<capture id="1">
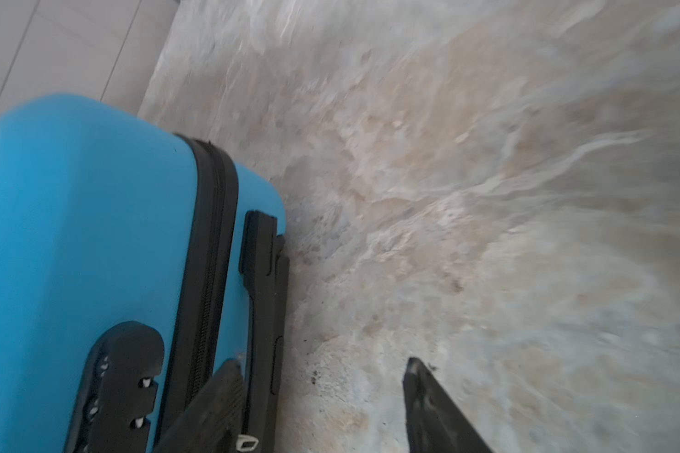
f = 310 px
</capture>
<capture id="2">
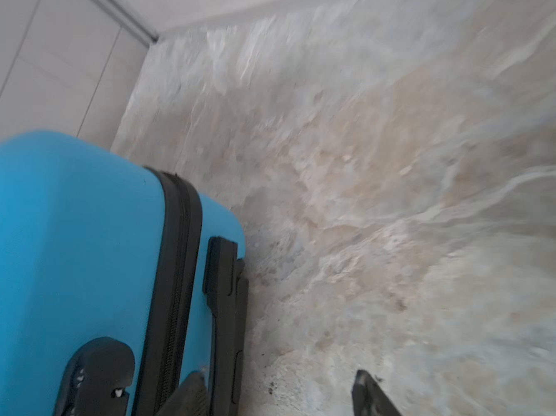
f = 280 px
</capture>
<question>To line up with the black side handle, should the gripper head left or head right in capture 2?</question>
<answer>left</answer>
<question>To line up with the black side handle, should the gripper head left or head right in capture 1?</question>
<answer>left</answer>
